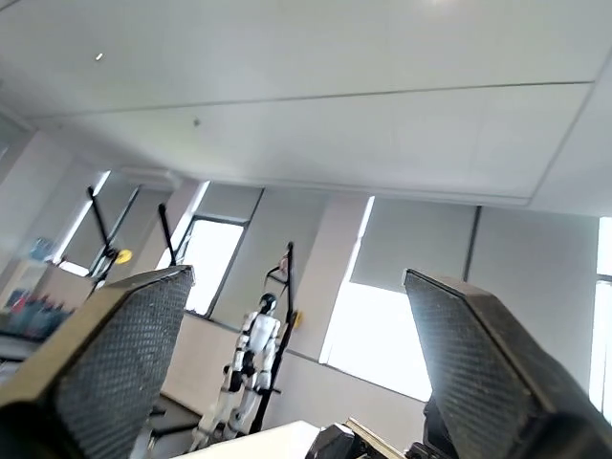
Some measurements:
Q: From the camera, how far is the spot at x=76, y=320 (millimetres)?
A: 56 millimetres
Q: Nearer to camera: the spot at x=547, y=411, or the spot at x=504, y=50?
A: The spot at x=547, y=411
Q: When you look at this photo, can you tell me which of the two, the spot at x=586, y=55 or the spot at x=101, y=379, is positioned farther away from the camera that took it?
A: The spot at x=586, y=55
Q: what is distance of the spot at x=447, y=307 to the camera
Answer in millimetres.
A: 73 millimetres
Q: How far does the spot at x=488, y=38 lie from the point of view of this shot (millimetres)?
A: 1298 millimetres
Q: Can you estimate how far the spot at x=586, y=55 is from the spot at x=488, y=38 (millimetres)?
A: 412 millimetres
